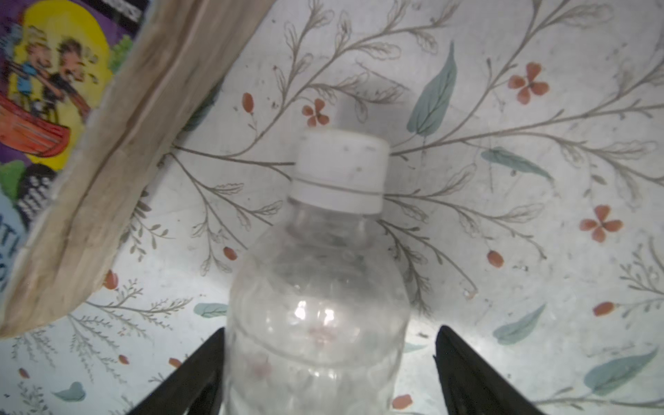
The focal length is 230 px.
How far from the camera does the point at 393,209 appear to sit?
0.356 feet

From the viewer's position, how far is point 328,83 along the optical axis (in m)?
0.10

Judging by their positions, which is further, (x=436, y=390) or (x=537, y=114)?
(x=436, y=390)

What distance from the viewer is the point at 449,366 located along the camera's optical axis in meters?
0.08

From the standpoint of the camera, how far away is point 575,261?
0.10 m

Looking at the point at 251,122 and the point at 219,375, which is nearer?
the point at 219,375

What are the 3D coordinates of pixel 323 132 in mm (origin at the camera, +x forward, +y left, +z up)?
(106, 4, 32)

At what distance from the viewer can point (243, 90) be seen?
0.359 ft

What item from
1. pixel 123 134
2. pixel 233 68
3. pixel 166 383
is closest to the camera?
pixel 166 383

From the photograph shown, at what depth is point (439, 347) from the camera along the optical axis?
91 mm

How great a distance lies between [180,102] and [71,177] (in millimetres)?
46

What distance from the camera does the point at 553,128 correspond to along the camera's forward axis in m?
0.09

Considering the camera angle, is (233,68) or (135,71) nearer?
(135,71)

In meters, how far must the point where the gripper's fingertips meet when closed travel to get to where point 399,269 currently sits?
0.04

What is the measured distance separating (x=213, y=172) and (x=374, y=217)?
0.274ft

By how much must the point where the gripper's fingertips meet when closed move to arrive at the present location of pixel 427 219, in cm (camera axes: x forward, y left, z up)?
(1.3, -4.5, 4.6)

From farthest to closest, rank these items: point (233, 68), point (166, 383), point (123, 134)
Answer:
point (233, 68) > point (123, 134) > point (166, 383)

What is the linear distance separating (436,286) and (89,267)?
171mm

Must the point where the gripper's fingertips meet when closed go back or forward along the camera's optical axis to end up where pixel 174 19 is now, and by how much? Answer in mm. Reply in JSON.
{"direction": "back", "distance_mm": 20}

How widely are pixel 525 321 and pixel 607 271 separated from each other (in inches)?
1.50

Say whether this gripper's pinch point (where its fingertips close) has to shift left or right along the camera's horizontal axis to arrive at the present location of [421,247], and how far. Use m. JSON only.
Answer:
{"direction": "right", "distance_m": 0.043}

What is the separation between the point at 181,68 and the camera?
86 mm

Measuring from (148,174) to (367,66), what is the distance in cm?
11.0

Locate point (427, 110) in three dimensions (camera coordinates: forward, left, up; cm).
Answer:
(10.0, -4.1, 3.9)

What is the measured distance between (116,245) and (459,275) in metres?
0.18

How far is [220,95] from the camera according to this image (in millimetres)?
111

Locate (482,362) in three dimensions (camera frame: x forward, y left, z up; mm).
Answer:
(73, -48, -46)
